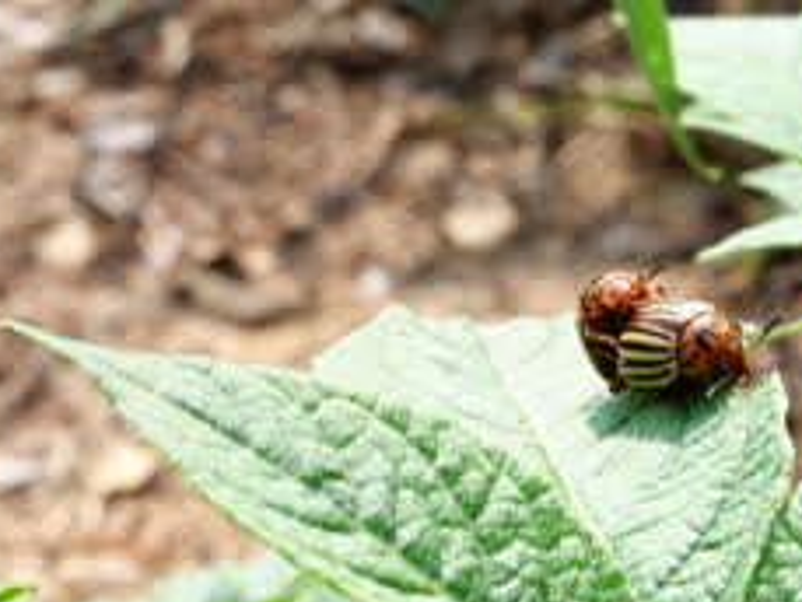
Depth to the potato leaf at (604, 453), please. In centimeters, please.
~18.4 centimetres.
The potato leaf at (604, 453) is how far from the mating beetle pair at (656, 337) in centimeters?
~1.2 centimetres.
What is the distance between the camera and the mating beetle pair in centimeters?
~19.3 centimetres.
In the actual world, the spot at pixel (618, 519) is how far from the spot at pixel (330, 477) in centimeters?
~2.1 centimetres.
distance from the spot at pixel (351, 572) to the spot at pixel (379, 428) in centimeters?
~1.1 centimetres.
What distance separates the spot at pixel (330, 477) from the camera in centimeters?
~16.4 centimetres.
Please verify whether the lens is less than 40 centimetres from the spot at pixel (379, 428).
Yes.
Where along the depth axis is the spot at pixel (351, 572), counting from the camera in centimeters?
~15.9 centimetres.
